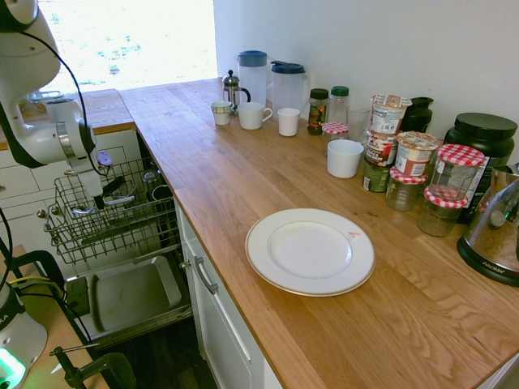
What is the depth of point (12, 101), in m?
0.648
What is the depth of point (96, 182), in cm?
88.1
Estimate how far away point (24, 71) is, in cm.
59.3
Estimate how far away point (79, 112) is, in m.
0.832
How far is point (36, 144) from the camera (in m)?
0.742
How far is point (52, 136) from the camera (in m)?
0.752
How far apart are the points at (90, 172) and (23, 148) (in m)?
0.168
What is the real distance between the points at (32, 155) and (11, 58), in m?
0.251
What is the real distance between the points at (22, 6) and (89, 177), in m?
0.486
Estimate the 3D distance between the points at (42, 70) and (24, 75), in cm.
3.3
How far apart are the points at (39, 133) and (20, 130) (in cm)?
3.8
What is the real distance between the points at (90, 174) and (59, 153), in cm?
11.6
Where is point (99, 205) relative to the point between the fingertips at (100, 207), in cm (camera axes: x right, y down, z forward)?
0.3, -0.6, -1.6
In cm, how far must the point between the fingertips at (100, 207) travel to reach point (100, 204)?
1.9
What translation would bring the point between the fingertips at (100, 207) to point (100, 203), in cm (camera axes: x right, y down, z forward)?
0.8, -1.4, -2.1
